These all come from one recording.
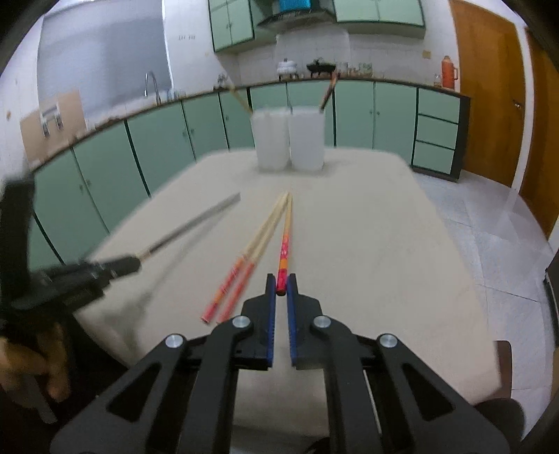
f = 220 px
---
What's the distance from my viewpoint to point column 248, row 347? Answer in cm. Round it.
7
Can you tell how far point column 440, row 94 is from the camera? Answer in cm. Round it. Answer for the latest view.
106
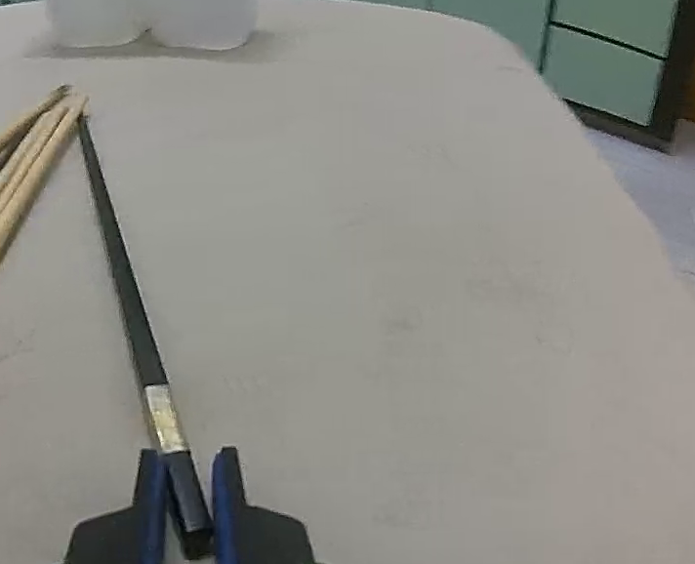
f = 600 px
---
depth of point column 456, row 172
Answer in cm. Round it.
26
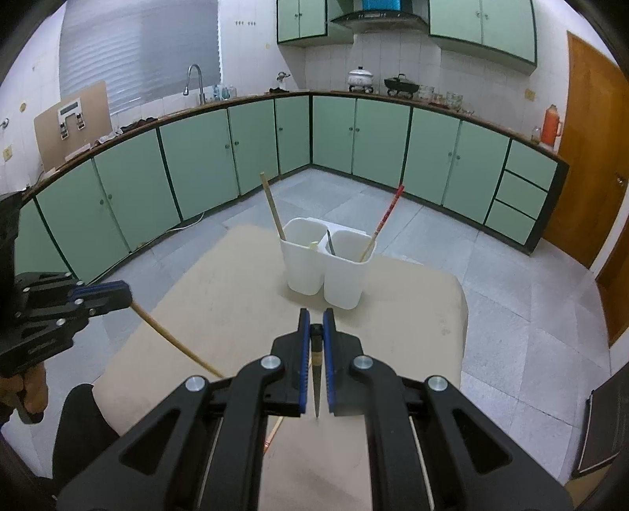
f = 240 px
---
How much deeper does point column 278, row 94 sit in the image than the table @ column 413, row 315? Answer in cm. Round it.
118
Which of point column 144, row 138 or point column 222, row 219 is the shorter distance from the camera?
point column 144, row 138
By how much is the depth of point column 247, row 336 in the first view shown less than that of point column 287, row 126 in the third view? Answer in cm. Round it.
174
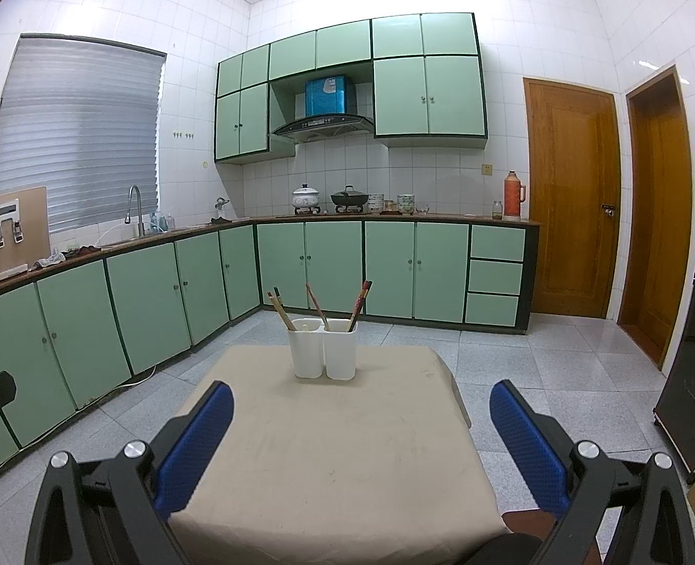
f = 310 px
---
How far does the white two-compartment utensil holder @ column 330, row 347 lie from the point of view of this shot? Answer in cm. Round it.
67
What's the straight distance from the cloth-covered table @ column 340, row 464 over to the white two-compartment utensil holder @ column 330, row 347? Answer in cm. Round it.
28
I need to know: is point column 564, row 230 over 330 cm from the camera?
nope
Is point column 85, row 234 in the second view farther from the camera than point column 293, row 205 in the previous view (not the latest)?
nope
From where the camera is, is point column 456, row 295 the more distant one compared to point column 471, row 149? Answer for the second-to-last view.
nope
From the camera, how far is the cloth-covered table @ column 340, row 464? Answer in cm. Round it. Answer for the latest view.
44
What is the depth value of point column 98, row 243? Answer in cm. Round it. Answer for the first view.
110
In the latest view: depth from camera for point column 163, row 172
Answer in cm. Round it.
212
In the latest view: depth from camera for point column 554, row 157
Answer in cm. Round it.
199
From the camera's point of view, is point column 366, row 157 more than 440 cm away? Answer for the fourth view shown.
nope
